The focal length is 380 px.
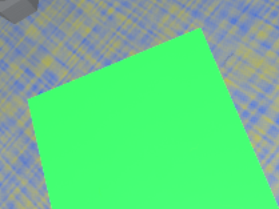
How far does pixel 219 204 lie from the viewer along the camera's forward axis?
150 mm

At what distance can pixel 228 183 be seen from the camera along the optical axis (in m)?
0.15

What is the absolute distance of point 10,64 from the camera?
201 mm

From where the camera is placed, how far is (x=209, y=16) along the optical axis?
7.09 inches
